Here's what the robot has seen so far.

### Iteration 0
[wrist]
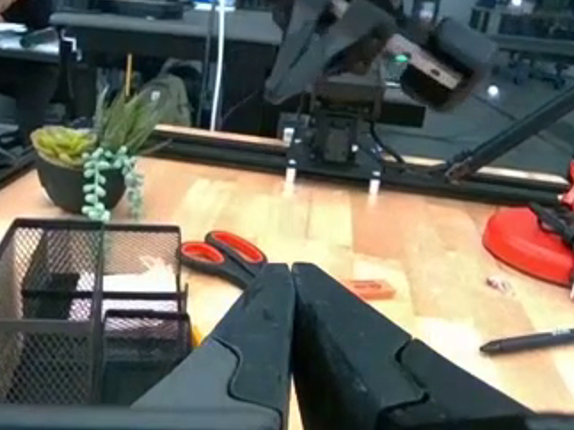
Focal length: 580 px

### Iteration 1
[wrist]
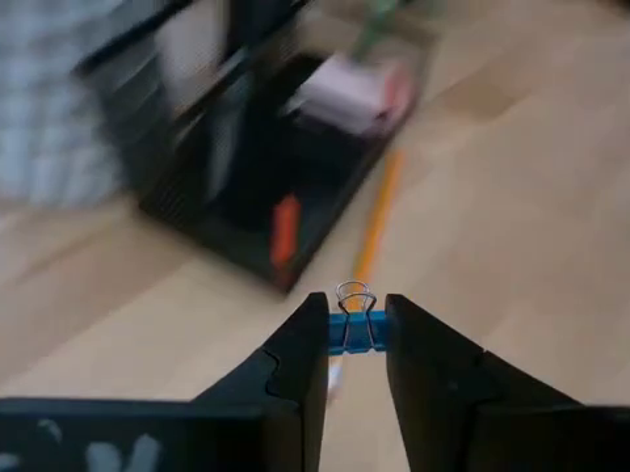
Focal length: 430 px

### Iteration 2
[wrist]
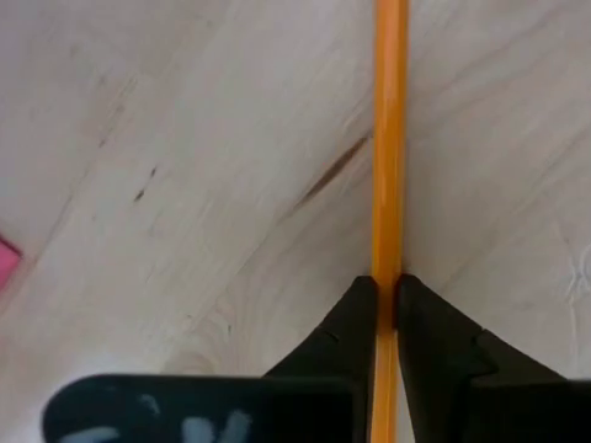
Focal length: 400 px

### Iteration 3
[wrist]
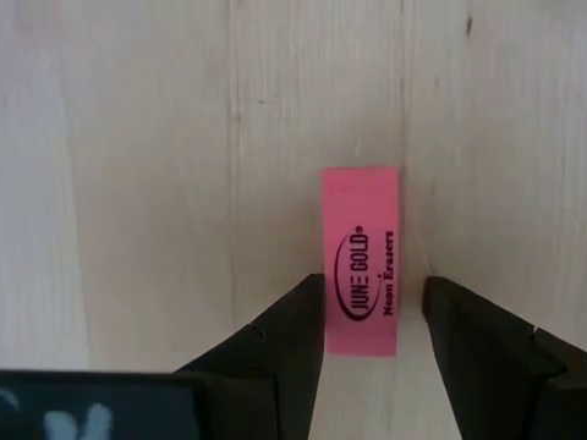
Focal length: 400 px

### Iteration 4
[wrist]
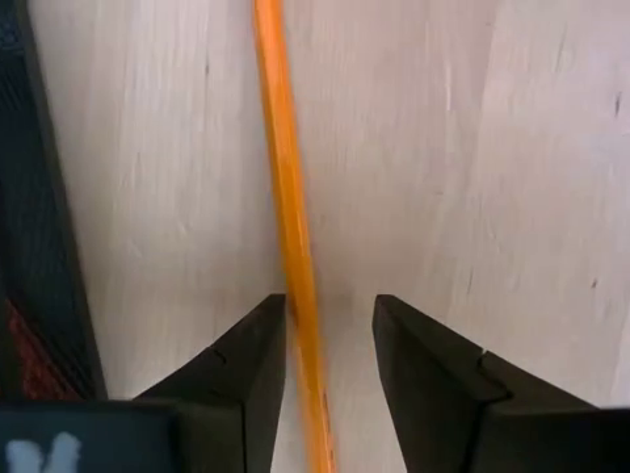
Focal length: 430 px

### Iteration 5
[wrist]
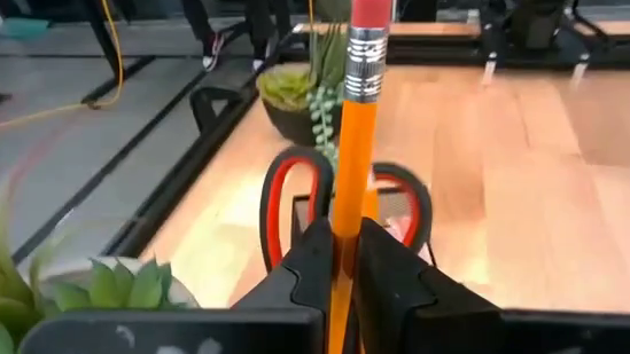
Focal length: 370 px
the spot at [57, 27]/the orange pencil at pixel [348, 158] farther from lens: The spot at [57, 27].
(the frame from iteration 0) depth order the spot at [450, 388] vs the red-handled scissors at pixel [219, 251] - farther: The red-handled scissors at pixel [219, 251].
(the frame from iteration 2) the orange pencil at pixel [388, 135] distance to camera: 91 millimetres.
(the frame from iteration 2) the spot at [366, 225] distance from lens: 98 millimetres.
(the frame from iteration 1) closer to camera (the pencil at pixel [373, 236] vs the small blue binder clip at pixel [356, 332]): The small blue binder clip.
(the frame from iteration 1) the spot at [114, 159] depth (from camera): 226 millimetres.
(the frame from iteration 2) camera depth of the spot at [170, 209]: 105 millimetres.
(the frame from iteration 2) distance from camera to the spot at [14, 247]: 114 millimetres.
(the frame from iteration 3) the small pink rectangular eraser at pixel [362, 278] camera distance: 92 millimetres.
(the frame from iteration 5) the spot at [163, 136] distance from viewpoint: 1994 millimetres.
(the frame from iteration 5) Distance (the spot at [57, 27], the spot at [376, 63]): 4868 millimetres.
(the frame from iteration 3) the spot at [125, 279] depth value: 113 millimetres.
